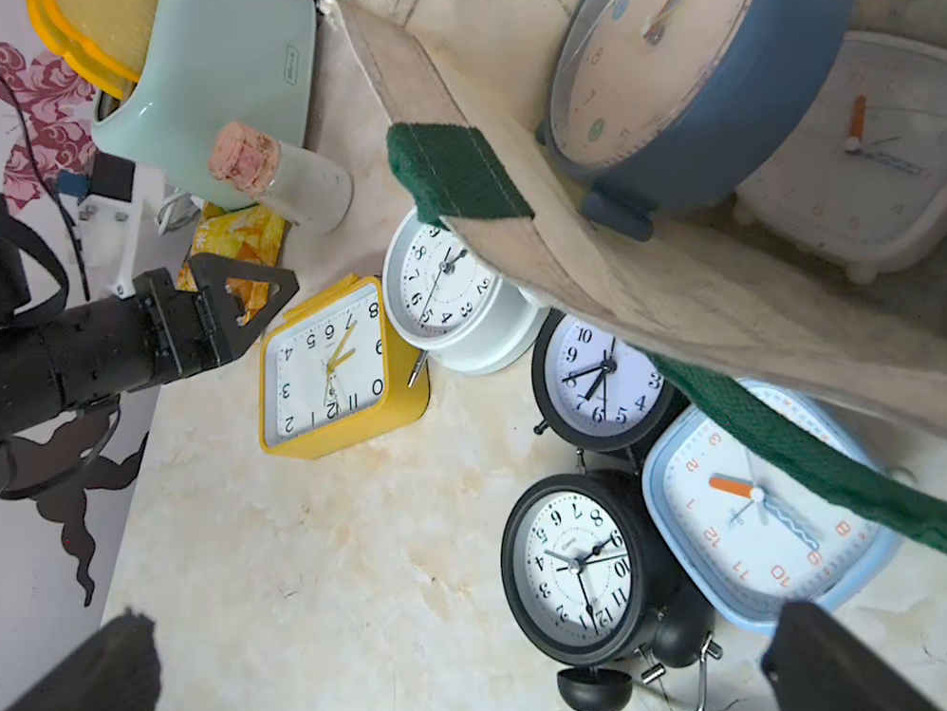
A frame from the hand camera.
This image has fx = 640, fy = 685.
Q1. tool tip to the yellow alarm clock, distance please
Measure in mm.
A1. Roughly 405 mm.

